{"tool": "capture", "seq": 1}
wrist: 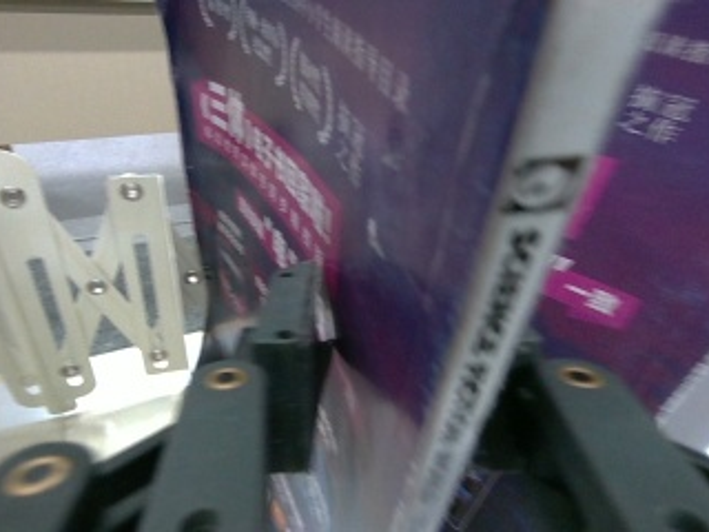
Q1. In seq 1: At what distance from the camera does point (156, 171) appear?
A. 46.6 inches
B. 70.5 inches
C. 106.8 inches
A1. B

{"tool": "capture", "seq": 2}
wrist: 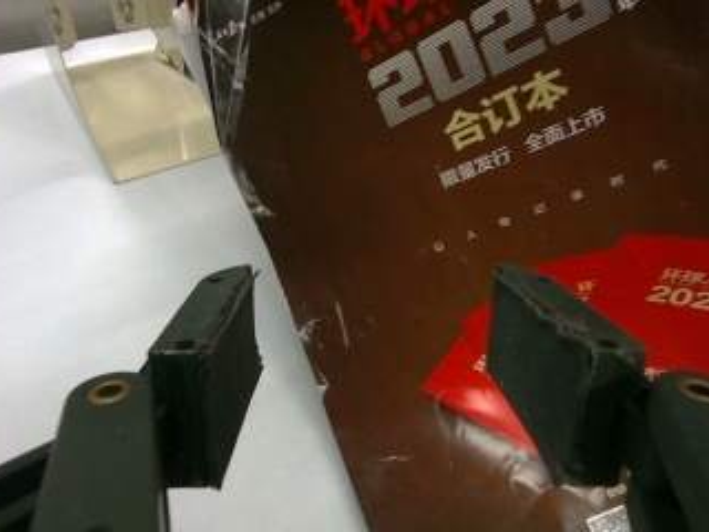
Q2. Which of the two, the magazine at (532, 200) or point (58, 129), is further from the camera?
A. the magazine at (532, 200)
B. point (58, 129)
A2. B

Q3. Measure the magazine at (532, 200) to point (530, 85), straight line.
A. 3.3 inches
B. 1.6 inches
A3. B

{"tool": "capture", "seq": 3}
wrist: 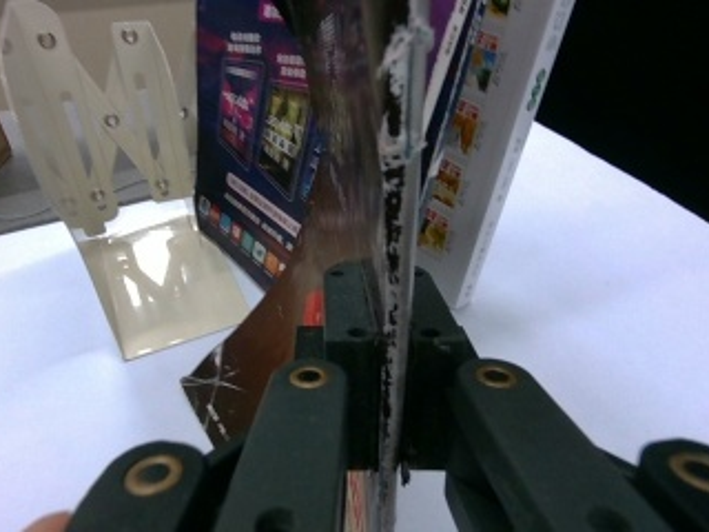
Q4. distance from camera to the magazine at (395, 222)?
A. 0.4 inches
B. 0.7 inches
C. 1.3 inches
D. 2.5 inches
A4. D

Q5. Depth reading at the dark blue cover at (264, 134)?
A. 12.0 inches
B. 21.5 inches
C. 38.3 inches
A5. A

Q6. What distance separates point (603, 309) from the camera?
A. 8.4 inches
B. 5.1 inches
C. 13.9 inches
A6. C

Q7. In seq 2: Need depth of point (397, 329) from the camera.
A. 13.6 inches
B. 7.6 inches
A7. B

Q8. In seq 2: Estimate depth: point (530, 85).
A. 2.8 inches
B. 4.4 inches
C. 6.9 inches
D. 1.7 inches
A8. C

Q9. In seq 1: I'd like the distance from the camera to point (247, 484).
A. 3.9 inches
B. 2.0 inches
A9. B

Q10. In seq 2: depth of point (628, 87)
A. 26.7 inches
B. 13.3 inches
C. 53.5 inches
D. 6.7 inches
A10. D

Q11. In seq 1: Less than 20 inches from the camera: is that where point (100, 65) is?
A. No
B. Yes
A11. A

